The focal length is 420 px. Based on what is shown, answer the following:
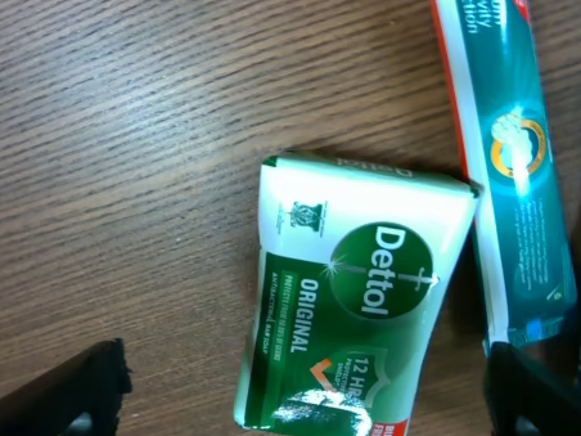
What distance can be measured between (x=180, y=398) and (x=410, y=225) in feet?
0.398

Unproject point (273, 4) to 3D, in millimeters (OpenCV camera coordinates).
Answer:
(-5, -64, 125)

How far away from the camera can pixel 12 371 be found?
18.0 centimetres

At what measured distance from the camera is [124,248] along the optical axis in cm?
15.6

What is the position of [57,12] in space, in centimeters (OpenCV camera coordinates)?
(-7.4, -6.6, 13.4)

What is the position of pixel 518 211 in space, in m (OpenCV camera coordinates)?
(0.063, -0.002, 0.113)

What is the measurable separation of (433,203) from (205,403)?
0.406ft

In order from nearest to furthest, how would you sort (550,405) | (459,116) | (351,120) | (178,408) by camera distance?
(550,405) < (459,116) < (351,120) < (178,408)

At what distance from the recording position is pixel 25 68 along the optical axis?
14.1 cm

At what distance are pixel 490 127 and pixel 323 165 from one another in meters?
0.045

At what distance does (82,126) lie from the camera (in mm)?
144

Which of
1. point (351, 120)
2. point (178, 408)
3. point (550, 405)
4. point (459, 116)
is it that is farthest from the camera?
point (178, 408)

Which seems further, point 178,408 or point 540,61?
point 178,408

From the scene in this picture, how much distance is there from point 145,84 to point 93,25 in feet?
0.079

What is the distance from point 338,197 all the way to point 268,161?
0.073 feet

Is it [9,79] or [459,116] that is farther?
[9,79]

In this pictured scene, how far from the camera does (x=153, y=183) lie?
14.7cm

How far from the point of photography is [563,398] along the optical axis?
0.215ft

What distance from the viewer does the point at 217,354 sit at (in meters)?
0.163

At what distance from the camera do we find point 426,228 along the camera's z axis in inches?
4.36

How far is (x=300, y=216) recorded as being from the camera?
0.113 metres

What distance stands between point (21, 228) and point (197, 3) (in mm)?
105

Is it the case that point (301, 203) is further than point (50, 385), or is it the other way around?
point (301, 203)
